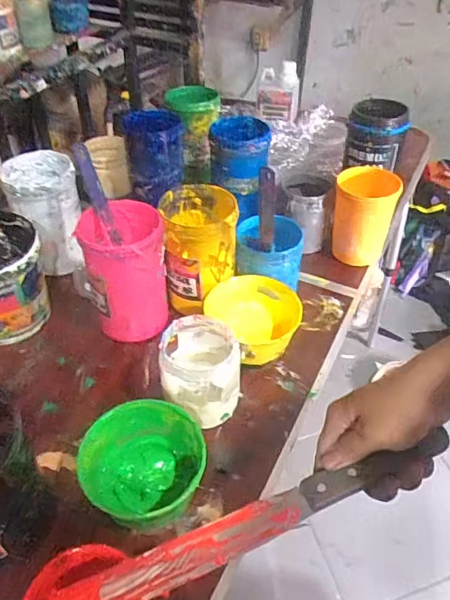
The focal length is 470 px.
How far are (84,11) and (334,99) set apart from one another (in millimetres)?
1701

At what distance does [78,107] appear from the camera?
148.7 cm

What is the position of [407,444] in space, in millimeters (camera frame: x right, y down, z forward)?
(133, 105, 342)

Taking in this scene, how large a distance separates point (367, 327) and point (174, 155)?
0.98 metres

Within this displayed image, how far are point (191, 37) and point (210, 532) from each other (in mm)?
1284

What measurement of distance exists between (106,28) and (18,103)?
1.749 ft

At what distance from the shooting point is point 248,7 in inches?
70.81

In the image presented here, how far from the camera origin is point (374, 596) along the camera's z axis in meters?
1.01

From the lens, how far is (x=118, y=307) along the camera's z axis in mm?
563

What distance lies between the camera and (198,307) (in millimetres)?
618

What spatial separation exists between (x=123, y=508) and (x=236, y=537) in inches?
5.48

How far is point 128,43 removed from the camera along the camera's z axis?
1429 mm

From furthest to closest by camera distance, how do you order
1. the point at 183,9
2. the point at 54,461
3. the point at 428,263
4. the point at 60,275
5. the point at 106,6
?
1. the point at 428,263
2. the point at 106,6
3. the point at 183,9
4. the point at 60,275
5. the point at 54,461

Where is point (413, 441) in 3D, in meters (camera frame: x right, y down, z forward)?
(0.137, 0.103, 0.342)

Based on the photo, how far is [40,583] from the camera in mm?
339

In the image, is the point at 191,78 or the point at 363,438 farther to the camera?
the point at 191,78

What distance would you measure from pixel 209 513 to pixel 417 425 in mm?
221

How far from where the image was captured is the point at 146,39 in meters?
1.36

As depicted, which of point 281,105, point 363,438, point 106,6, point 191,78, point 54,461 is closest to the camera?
point 363,438

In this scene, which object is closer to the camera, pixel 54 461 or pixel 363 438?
pixel 363 438

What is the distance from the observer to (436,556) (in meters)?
1.05

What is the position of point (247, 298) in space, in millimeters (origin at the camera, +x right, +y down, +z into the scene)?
(29, -1, 602)

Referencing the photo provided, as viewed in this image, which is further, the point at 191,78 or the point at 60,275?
the point at 191,78
